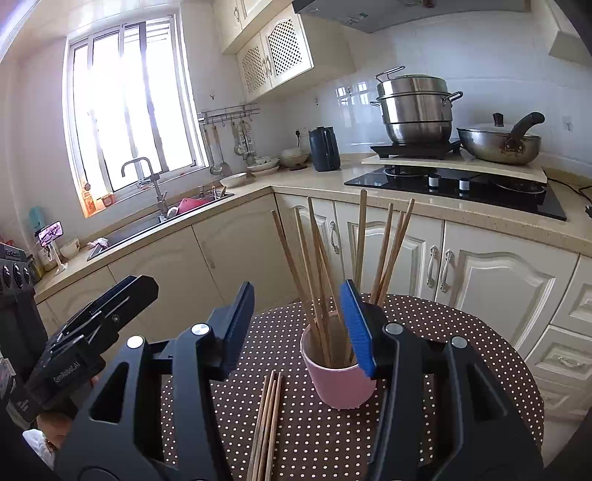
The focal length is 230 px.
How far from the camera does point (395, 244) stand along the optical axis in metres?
0.207

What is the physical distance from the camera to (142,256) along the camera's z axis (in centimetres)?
77.8

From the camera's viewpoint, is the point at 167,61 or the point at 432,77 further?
the point at 167,61

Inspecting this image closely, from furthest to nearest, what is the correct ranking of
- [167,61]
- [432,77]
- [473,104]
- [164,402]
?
[167,61] → [473,104] → [432,77] → [164,402]

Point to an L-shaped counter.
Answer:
(407,207)

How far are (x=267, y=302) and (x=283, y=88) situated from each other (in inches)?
50.95

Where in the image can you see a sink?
[155,222]

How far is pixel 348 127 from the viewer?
130.0 centimetres

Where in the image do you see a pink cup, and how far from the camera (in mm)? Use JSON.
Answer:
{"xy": [340, 385], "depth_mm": 184}

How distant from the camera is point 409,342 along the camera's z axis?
0.221 feet

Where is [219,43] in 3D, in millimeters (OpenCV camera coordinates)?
(-574, -1368, 1202)

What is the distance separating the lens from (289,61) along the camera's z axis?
3.222ft

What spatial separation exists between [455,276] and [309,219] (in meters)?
0.630

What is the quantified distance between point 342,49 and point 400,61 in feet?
1.083

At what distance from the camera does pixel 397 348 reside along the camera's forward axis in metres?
0.066

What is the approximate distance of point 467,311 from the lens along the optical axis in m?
0.499

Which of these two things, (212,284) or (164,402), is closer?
(164,402)

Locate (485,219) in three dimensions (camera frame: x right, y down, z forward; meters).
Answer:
(0.427, -0.020, 0.387)

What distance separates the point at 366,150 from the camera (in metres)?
1.273

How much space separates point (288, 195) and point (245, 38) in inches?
45.03
